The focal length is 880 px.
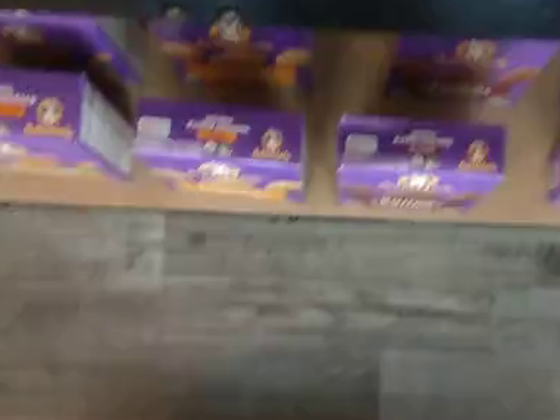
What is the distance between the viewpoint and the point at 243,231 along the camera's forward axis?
1010mm

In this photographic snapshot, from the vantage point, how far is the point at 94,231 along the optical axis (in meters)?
1.018

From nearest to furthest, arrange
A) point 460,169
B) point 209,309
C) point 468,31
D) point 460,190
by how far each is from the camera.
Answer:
point 468,31 < point 460,169 < point 460,190 < point 209,309

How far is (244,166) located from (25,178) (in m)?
0.307

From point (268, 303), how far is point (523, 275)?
0.962 ft

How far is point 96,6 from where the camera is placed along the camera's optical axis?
1.112ft

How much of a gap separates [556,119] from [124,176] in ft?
1.507

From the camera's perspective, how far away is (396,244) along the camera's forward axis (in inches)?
39.36

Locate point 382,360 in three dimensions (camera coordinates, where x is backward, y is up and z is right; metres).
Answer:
(-0.983, -0.169, 0.115)

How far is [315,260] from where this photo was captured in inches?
39.44

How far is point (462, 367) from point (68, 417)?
0.441 m

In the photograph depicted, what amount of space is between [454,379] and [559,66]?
36.2 cm

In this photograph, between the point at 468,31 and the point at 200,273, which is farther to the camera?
the point at 200,273

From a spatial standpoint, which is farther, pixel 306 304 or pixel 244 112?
pixel 306 304

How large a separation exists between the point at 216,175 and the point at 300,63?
0.147 metres

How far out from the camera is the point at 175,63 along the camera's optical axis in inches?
35.08

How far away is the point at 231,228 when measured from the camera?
101.1 centimetres

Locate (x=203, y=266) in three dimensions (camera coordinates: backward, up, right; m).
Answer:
(-1.007, -0.064, -0.086)

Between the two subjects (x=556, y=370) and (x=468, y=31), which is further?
(x=556, y=370)

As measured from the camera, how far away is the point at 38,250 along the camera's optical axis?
1.018m

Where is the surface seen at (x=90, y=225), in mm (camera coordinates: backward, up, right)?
(-1019, -18, -211)

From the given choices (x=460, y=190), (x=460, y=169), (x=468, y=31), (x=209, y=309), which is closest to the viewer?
(x=468, y=31)

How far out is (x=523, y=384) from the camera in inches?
38.25
